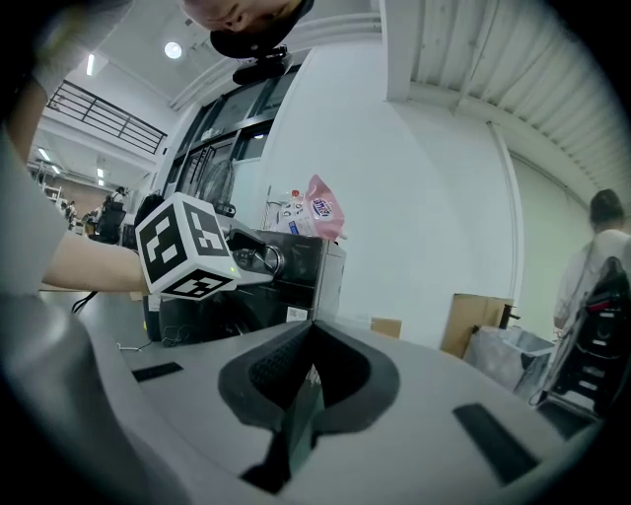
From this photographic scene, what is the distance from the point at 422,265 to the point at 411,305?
275mm

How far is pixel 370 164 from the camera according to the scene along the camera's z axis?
991mm

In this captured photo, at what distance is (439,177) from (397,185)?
0.349 meters

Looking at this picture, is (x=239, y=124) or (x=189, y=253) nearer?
(x=189, y=253)

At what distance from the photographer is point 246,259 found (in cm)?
28.7

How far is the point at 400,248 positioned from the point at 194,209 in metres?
1.044

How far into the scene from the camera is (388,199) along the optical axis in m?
0.946

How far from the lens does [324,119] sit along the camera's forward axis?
111.9 cm

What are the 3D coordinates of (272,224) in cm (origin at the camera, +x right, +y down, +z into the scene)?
(-12.8, -7.7, 42.6)

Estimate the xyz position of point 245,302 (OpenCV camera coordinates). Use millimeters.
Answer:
(-163, 119, 312)

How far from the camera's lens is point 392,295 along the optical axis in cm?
90.9

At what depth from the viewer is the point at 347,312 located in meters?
0.985

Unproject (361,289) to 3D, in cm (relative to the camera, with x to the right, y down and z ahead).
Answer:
(30.7, 26.5, 96.9)

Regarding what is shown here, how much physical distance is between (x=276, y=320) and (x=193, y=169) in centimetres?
342.0

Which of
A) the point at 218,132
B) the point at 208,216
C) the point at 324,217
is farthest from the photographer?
the point at 218,132

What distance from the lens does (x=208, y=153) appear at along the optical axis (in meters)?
2.036

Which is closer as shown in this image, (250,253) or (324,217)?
(250,253)

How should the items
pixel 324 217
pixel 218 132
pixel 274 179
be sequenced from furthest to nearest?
1. pixel 218 132
2. pixel 274 179
3. pixel 324 217

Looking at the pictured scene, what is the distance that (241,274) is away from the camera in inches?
7.72

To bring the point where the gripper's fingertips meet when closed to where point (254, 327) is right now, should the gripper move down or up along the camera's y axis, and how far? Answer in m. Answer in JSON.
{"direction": "down", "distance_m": 0.124}

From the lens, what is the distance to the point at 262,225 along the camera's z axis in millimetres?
1159

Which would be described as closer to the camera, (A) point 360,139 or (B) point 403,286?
(B) point 403,286

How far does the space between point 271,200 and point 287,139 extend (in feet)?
2.127

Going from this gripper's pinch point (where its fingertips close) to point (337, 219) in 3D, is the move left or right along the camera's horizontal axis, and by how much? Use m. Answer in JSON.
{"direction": "right", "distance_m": 0.063}

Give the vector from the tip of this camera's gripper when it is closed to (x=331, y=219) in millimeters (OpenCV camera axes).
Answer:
(48, -134, 275)

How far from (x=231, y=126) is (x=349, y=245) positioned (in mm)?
2767

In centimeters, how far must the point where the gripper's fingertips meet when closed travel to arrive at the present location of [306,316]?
18.3
